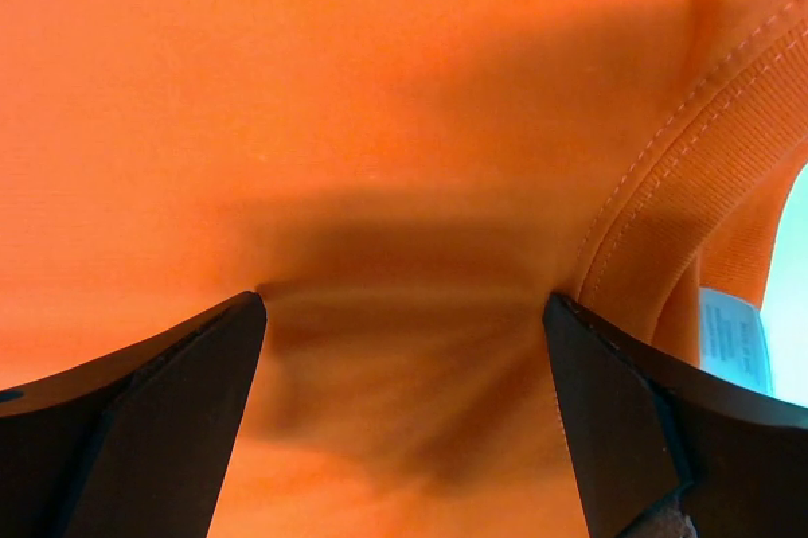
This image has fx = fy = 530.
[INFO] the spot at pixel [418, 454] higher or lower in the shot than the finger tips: Lower
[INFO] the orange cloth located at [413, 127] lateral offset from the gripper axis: Right by 0.3 centimetres
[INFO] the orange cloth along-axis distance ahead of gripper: 2.5 centimetres
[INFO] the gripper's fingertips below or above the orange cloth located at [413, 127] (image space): Below
